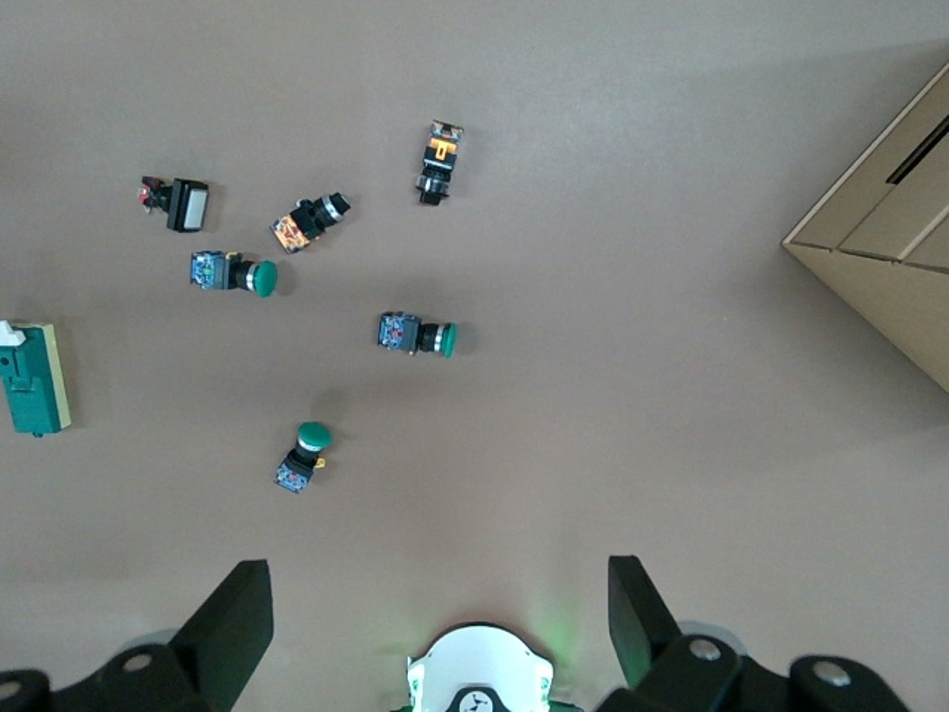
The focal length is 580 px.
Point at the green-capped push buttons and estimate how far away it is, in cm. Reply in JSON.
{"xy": [415, 334], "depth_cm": 59.7}
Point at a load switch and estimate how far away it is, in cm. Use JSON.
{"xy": [33, 380], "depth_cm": 60.7}
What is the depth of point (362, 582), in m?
0.720
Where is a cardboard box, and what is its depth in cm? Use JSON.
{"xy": [891, 208], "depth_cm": 47.2}
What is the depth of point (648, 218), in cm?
58.6
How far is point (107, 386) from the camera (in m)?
0.648
